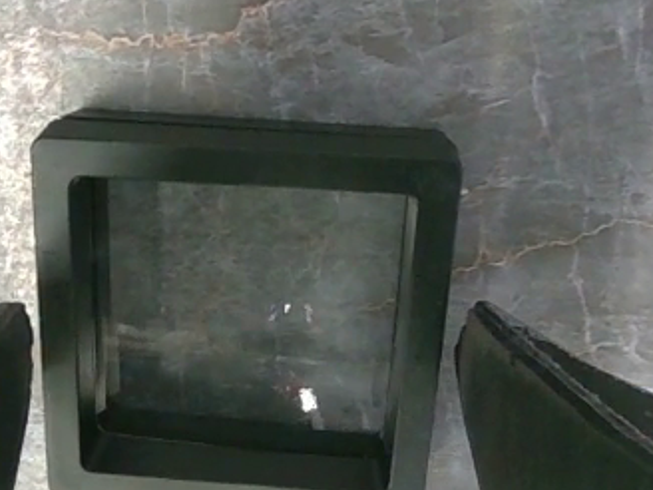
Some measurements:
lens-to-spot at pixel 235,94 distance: 15.3 cm
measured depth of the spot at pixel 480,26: 14.7 cm
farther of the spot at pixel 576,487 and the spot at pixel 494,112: the spot at pixel 494,112
